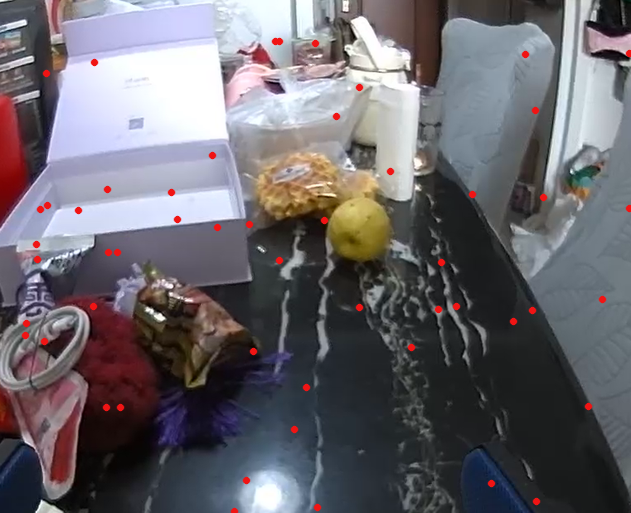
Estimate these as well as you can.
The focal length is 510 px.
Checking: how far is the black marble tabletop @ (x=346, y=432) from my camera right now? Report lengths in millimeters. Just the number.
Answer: 283
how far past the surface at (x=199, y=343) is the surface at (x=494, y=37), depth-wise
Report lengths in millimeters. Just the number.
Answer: 634
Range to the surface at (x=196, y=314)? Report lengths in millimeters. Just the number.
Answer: 293
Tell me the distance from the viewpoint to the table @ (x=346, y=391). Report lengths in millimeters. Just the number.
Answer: 313
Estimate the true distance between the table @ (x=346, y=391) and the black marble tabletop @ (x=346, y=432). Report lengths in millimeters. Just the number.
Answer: 34
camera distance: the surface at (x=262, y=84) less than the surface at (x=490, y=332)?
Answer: No.
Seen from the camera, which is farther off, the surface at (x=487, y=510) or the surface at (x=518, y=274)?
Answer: surface at (x=518, y=274)
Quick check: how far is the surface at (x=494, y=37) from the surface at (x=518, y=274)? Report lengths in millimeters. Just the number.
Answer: 678
